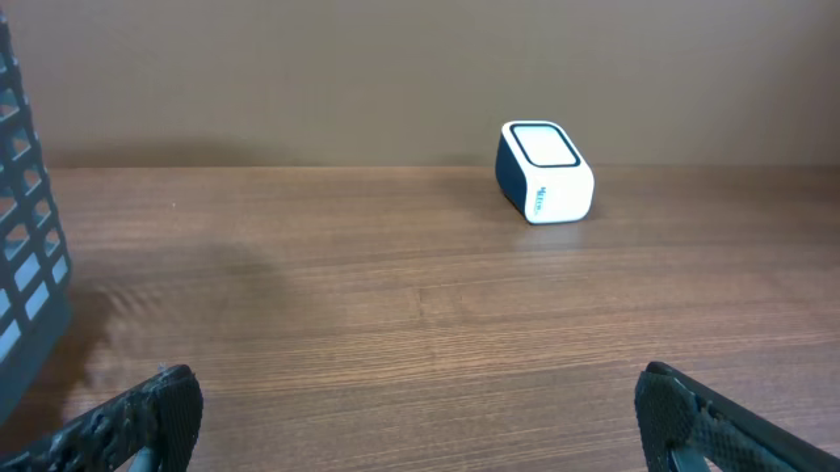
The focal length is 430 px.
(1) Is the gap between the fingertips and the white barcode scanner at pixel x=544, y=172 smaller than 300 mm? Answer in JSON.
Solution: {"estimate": false}
